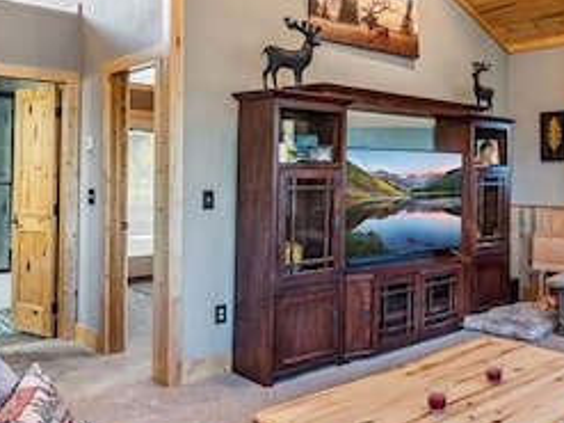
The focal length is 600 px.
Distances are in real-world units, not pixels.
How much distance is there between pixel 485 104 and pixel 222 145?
286 centimetres

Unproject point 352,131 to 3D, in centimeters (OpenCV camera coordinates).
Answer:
(57, -61, 451)

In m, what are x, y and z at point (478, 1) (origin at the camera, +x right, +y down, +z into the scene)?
(1.96, -2.09, 5.61)

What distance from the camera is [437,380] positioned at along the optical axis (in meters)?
2.47

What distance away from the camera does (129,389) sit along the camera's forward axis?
13.3ft

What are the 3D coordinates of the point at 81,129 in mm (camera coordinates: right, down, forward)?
(-1508, -674, 5215)

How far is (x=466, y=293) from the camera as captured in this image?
5.01 meters

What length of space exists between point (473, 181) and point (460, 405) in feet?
10.4

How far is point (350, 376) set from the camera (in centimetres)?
406

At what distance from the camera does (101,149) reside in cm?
497

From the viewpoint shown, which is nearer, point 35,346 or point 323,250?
point 323,250

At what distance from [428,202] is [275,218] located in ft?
5.03

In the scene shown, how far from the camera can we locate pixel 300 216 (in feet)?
13.7

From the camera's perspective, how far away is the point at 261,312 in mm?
4023

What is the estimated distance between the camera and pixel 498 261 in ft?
17.5

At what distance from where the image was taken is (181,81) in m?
4.05

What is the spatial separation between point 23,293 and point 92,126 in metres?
1.67

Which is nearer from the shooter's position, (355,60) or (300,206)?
(300,206)

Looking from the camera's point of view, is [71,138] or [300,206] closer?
[300,206]

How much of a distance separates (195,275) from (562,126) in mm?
3894

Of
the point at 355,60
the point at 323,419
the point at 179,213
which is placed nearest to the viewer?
the point at 323,419

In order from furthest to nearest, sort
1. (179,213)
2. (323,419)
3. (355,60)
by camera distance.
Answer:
(355,60), (179,213), (323,419)

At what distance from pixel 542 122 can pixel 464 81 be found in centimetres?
96
